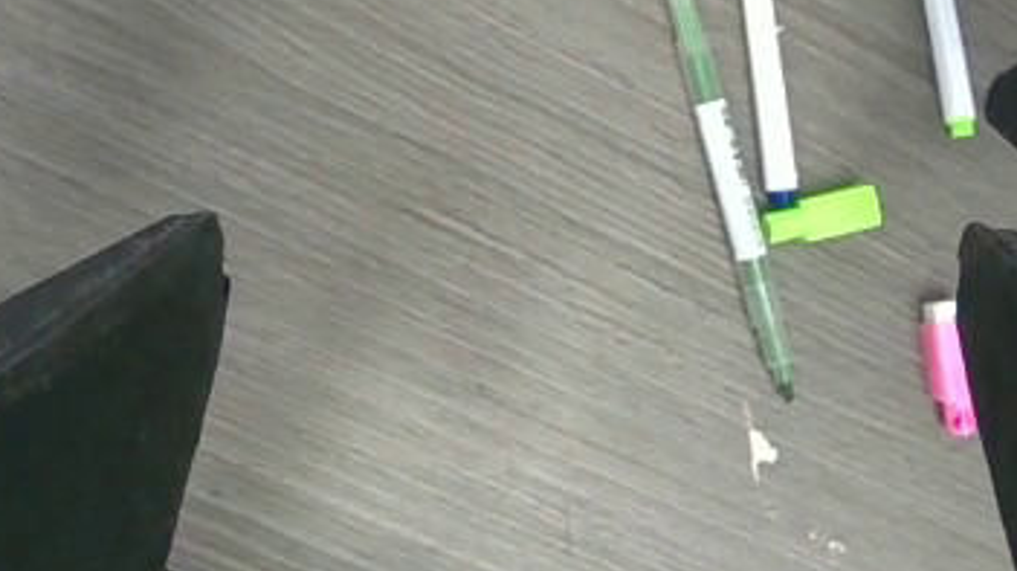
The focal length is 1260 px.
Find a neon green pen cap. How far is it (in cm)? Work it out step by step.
Pixel: (827, 215)
Endpoints: (765, 230), (878, 204)
Span in pixels = sqrt((878 - 765)^2 + (230 - 204)^2) = 116 px
Real span ≈ 3.6 cm
Depth = focal length * real span / span in pixels = 1260 * 3.6 / 116 = 39.1 cm
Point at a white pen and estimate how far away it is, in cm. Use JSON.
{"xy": [954, 79], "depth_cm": 39.2}
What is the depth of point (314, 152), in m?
0.36
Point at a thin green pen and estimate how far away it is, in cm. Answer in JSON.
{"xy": [731, 186], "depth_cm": 37.3}
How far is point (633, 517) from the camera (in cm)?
36.7
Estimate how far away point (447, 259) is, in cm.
36.2
